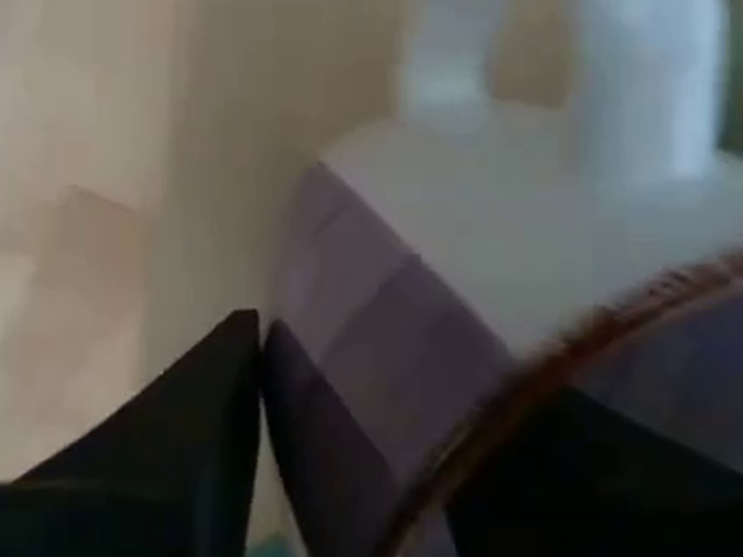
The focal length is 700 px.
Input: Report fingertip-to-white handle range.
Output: 5.4 centimeters
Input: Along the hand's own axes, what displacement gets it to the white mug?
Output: right 1.9 centimeters; up 2.4 centimeters; back 2.3 centimeters
